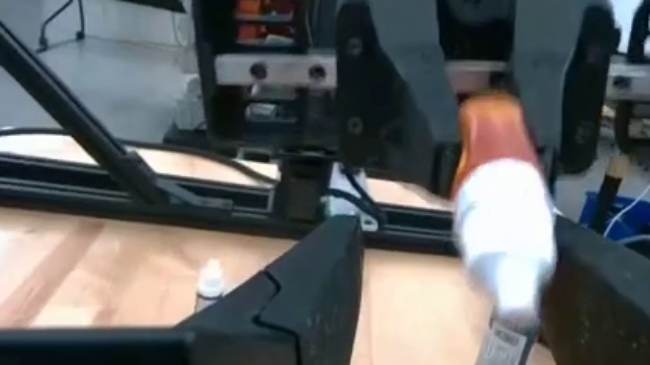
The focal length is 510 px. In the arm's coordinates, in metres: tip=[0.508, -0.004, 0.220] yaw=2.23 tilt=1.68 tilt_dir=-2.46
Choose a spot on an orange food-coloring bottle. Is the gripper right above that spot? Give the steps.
Orange food-coloring bottle: pixel (504, 206)
Where the gripper would land: (444, 225)
Gap right in the image ≈ 0.004 m
Gap up in the image ≈ -0.024 m, after correcting for the viewing angle (in raw pixels, the point is above the landing spot)
Image right, in the arm's axes = (cos(yaw), sin(yaw)) = (cos(2.23), sin(2.23)) = (-0.612, 0.790)
Image up, in the arm's axes = (-sin(yaw), cos(yaw)) = (-0.790, -0.612)
Move = gap right * image right + gap up * image up = 0.004 * (-0.612, 0.790) + (-0.024) * (-0.790, -0.612) = (0.017, 0.018) m
New position = tip + move = (0.508, -0.004) + (0.017, 0.018) = (0.525, 0.014) m
Length of the move = sqrt(0.017^2 + 0.018^2) = 0.025 m
Lined up (within 0.02 m)? 0.025 >= 0.02, so no
